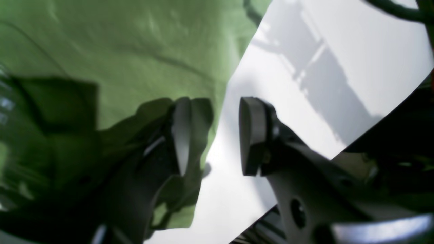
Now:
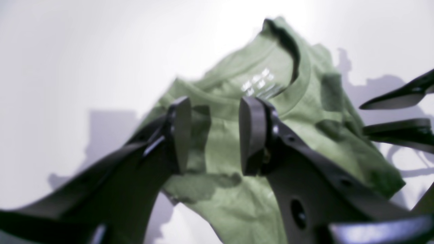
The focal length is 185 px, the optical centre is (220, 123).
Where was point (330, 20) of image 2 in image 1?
out of view
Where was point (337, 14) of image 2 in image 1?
out of view
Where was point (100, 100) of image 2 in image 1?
out of view
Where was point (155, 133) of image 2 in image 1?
on the gripper
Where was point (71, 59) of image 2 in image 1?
out of view
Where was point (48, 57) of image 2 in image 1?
out of view
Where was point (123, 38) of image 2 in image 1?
out of view
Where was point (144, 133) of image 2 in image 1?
on the gripper
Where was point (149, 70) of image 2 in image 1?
out of view
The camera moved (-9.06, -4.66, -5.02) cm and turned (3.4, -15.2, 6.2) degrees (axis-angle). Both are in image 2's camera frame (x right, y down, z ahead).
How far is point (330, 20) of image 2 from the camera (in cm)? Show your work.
Same point in image 1: out of view, so can't triangulate
Estimated depth: about 25.8 cm
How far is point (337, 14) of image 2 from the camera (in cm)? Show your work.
Same point in image 1: out of view, so can't triangulate
Estimated depth: about 26.2 cm
